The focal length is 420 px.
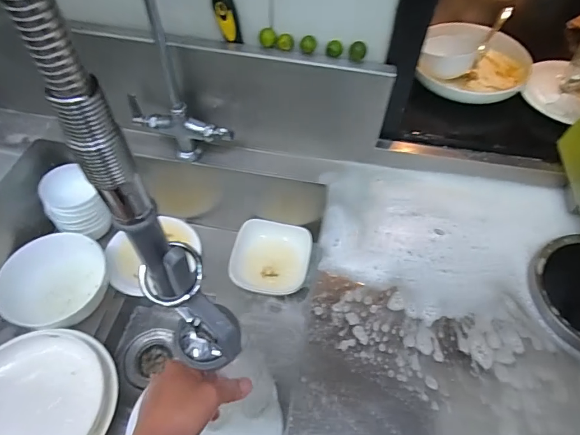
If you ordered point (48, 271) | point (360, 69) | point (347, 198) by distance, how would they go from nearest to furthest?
point (360, 69) < point (347, 198) < point (48, 271)

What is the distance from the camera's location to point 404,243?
26.89 inches

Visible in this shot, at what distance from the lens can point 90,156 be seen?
209 mm

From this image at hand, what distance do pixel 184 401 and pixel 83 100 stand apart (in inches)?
14.00

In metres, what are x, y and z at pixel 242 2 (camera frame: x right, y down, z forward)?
(-0.071, -0.320, 0.630)

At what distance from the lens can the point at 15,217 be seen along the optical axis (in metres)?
0.788

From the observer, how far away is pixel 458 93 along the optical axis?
749mm

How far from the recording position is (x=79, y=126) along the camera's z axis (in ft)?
0.636

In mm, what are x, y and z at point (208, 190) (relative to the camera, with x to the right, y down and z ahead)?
(-186, -62, 963)

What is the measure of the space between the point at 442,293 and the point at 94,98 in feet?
1.887

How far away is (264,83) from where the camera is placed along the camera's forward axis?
0.737m

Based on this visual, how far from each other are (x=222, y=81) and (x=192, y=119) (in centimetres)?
8.6

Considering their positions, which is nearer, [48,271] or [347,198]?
[347,198]

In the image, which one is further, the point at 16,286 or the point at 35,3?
the point at 16,286

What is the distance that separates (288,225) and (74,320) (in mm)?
432

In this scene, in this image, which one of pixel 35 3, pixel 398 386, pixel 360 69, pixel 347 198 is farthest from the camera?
pixel 347 198

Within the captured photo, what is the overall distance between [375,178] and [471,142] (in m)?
0.191

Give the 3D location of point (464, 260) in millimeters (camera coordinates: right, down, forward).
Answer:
(277, 68, 670)

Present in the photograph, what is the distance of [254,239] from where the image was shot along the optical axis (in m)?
0.843

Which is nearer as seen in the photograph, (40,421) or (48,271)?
(40,421)

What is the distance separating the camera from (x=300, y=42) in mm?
651

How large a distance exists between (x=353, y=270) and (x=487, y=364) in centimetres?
22.1

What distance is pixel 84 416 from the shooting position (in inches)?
27.19
